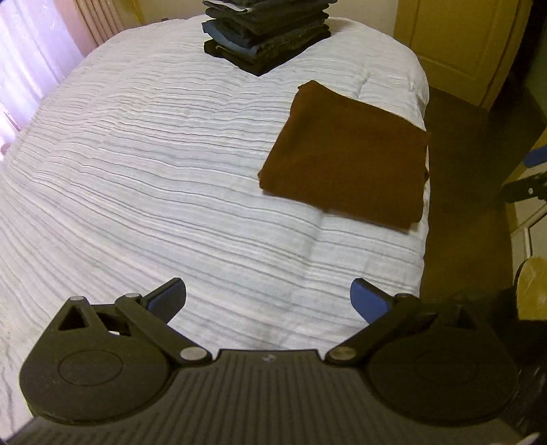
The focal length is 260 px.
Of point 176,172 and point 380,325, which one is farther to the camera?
point 176,172

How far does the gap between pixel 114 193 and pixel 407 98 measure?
682 millimetres

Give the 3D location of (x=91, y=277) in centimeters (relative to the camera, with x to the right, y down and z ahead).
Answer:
(-33.6, 9.4, 36.8)

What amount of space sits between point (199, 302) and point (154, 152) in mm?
333

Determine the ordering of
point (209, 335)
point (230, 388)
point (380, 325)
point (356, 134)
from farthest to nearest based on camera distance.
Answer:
1. point (356, 134)
2. point (209, 335)
3. point (380, 325)
4. point (230, 388)

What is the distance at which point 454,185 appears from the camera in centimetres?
107.2

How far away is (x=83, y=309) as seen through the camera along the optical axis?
76 millimetres

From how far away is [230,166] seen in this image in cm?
43.7

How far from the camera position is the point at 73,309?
0.247ft

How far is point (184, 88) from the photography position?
57.4 cm

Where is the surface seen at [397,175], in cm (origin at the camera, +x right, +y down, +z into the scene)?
(19.5, -8.1, 36.7)

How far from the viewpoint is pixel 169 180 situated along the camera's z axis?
440mm

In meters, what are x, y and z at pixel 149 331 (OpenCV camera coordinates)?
(-0.042, 0.035, 0.071)

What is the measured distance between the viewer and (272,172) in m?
0.415

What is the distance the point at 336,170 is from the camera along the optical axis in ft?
1.299

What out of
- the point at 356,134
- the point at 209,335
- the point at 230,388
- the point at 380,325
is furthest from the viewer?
the point at 356,134

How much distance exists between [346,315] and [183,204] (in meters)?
0.309

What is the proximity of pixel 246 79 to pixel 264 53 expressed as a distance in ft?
0.313

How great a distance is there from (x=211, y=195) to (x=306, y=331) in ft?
0.851

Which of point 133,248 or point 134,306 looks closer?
point 134,306

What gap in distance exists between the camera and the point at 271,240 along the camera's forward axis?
0.370 m

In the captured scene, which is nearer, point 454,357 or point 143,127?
point 454,357

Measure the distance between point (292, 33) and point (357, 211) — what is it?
54.7 centimetres
